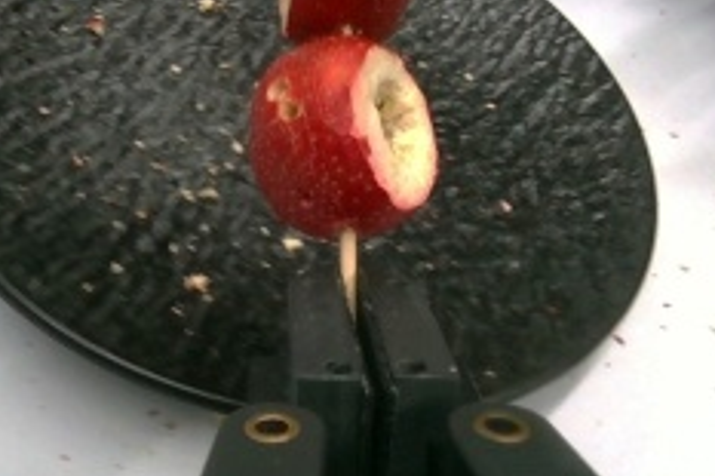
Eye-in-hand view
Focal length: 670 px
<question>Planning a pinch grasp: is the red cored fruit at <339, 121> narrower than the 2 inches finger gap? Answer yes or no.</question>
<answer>yes</answer>
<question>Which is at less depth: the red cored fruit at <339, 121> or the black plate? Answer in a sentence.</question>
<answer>Between the red cored fruit at <339, 121> and the black plate, the one that comes first in depth is the red cored fruit.</answer>
